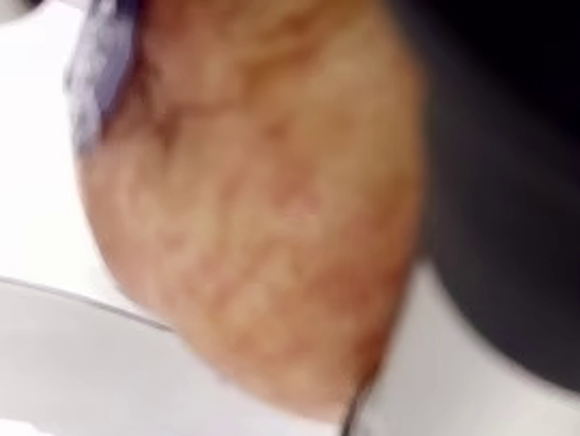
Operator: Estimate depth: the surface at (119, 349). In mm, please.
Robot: 169 mm
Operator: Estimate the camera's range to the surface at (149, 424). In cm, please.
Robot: 17.2 cm
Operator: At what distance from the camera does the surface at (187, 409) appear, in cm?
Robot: 17.6 cm
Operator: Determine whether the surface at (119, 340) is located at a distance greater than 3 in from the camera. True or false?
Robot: true
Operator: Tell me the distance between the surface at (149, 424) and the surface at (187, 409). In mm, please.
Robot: 9 mm
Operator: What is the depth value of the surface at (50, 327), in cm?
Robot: 16.0 cm
